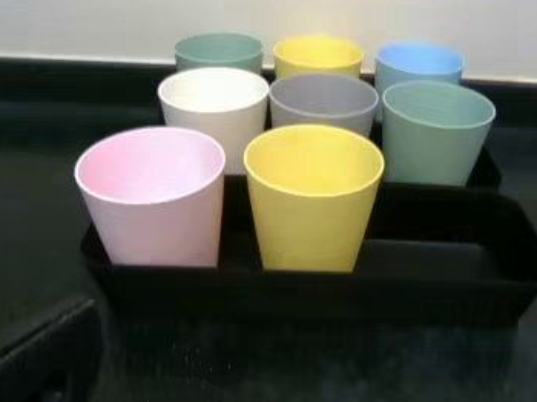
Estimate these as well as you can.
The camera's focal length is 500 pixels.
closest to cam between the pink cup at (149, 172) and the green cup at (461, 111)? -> The pink cup.
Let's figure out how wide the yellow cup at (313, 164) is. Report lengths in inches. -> 2.6 in.
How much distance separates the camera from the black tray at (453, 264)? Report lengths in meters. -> 0.341 m.
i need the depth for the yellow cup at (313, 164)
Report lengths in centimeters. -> 31.2 cm.
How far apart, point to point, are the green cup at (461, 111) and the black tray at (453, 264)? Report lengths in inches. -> 4.8 in.
